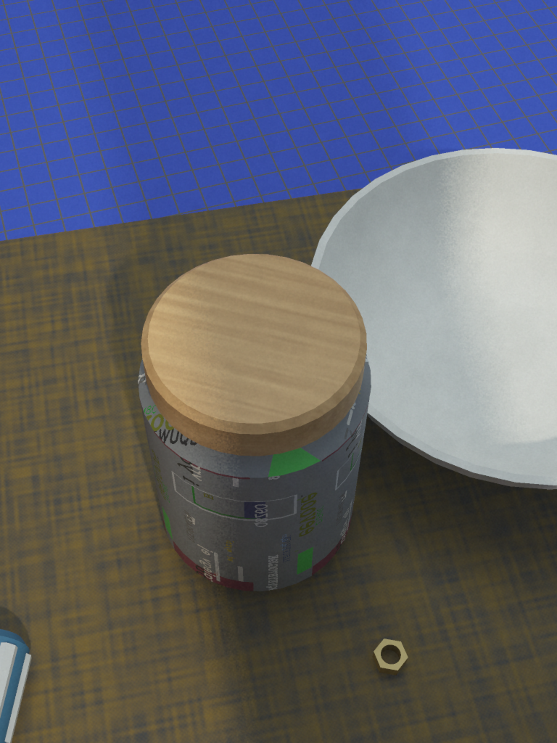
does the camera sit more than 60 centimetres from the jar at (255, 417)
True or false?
False
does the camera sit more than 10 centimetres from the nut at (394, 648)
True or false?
True
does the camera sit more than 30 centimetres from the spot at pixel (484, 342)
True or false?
True
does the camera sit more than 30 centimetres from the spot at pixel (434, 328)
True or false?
True
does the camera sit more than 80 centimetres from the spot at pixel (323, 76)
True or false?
False
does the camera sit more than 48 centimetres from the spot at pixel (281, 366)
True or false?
False
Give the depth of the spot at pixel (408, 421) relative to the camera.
36.3 centimetres
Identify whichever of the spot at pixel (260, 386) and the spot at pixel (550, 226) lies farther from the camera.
The spot at pixel (550, 226)
